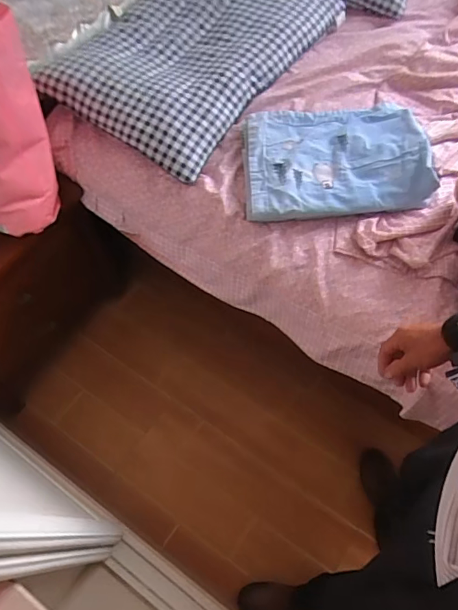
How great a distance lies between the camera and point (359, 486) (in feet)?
3.907

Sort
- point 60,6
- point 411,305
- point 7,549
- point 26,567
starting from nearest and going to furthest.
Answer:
point 7,549 < point 26,567 < point 411,305 < point 60,6

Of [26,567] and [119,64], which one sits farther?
[119,64]

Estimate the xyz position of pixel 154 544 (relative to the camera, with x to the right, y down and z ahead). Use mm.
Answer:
(-181, 583, 1096)

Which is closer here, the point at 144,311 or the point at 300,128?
the point at 300,128

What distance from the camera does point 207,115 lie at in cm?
94.6

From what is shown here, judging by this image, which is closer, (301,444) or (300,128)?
(300,128)

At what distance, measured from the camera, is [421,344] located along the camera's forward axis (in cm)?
58.9

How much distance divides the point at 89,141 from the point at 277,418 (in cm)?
83.9

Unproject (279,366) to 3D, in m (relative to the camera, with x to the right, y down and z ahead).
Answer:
(0.150, 0.183, 1.346)

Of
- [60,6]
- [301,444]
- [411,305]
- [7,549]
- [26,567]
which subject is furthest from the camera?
[301,444]

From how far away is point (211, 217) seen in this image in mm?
918

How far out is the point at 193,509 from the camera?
1.184m

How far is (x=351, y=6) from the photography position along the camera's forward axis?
1118mm

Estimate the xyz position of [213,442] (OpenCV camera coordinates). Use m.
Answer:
(-0.043, 0.380, 1.250)

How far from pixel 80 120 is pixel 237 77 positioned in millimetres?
330

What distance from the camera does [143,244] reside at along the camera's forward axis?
106.7 cm

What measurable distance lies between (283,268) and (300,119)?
0.336 metres

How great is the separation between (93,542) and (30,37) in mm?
975

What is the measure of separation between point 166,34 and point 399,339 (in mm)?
804

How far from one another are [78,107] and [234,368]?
2.533 ft

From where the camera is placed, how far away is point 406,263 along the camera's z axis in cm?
85.0

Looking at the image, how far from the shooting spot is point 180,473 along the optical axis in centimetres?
121.6
